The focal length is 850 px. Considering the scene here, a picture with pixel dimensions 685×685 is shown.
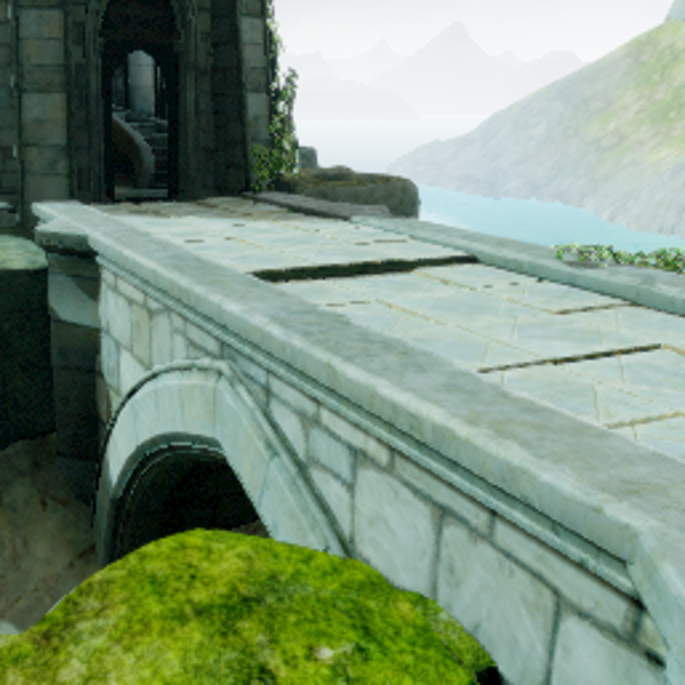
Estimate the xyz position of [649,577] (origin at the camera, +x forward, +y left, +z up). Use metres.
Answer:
(3.25, -1.04, -0.83)

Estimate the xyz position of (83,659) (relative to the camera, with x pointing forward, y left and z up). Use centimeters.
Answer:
(265, 84, -103)

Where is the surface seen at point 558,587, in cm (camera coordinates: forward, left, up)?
(392, -89, -106)

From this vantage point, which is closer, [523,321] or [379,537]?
[379,537]

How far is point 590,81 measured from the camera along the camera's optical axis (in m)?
67.4

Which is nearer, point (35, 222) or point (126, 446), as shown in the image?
point (126, 446)

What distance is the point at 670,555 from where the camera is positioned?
3186 millimetres

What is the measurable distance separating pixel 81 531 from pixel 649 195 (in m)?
44.2

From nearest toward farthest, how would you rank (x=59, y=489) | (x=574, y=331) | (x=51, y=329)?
(x=574, y=331) → (x=51, y=329) → (x=59, y=489)

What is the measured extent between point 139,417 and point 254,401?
279 cm

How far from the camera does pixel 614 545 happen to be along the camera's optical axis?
348cm

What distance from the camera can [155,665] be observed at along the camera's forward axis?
262cm

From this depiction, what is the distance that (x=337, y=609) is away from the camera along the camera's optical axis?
9.68 feet

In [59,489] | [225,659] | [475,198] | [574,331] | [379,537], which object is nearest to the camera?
[225,659]

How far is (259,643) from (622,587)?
1.56m

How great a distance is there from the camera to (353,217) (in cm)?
1139

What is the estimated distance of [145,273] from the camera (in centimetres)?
799

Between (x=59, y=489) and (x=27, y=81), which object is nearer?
(x=59, y=489)

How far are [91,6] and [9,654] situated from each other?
39.0 feet

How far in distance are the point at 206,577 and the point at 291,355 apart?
2.62 metres

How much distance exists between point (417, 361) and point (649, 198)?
47127 mm

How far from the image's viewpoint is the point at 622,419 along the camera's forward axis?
16.5ft

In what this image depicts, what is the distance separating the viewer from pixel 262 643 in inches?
108
